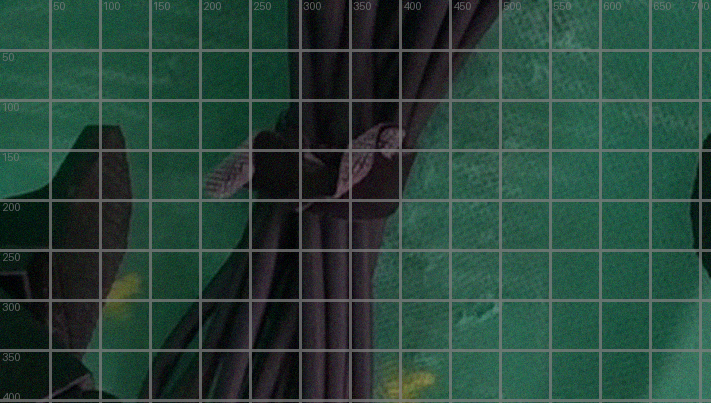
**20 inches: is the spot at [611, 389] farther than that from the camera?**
No.

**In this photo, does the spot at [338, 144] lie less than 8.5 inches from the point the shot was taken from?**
Yes.

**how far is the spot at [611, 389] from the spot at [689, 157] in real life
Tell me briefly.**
Estimated: 2 inches.

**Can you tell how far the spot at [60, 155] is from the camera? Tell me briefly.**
7 inches.

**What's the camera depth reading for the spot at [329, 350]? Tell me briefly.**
Close to 7 inches.

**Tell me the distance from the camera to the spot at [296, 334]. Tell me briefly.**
Estimated at 7 inches.

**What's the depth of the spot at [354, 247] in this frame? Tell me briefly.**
6 inches, roughly.

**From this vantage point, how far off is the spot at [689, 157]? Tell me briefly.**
Maybe 7 inches.

